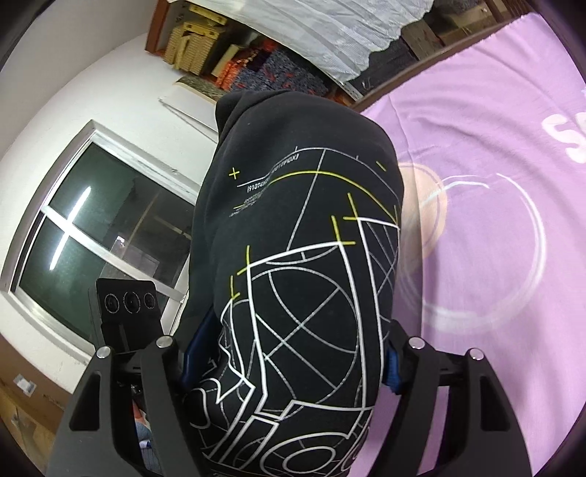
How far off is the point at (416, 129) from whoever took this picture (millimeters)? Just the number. 236
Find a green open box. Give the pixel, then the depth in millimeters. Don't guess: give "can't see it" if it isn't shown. can't see it
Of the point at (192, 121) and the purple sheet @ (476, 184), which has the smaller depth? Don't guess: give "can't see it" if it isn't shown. purple sheet @ (476, 184)
